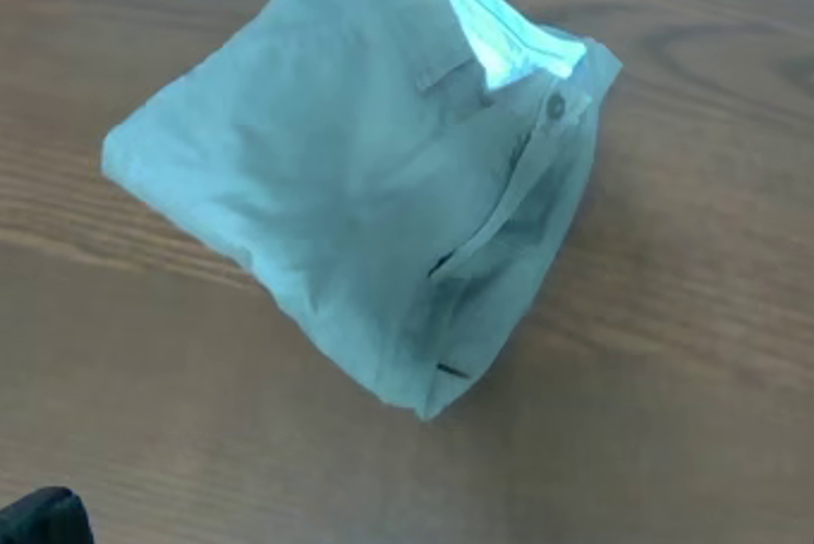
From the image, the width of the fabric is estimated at 25.5 centimetres.
